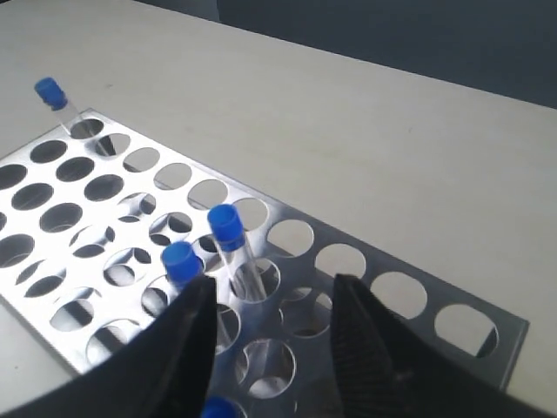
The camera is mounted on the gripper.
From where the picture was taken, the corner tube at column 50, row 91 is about 23.8 centimetres away.
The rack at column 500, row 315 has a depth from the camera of 17.0 centimetres.
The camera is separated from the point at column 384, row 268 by 18.4 centimetres.
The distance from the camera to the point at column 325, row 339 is 16.6 centimetres.
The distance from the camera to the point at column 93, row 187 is 23.8 centimetres.
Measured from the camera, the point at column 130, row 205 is 22.5 centimetres away.
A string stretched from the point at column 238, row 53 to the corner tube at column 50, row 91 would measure 31.8 centimetres.
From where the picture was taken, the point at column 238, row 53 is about 52.3 centimetres away.
